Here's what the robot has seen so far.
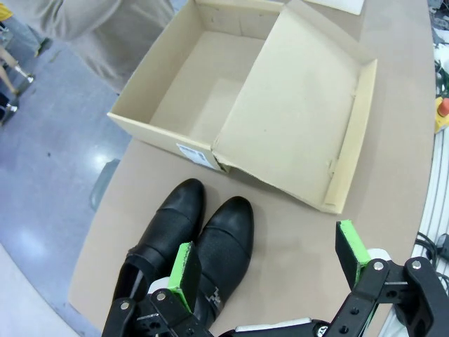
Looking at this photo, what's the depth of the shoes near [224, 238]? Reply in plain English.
The distance from the camera to the shoes near [224, 238] comes out to 386 millimeters.
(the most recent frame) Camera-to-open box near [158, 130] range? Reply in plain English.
Seen from the camera, the open box near [158, 130] lies at a depth of 376 millimeters.
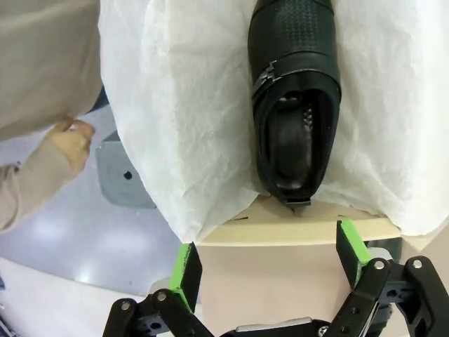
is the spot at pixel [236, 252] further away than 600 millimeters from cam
No.
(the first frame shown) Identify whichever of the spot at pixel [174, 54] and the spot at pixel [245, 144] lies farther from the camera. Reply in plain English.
Of the spot at pixel [174, 54] and the spot at pixel [245, 144], the one farther from the camera is the spot at pixel [174, 54].
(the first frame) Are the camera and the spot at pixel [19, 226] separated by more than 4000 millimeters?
No.
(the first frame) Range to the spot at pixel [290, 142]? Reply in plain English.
The spot at pixel [290, 142] appears at a camera distance of 387 millimeters.
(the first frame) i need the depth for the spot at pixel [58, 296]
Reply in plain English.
The z-distance from the camera to the spot at pixel [58, 296] is 1451 millimeters.
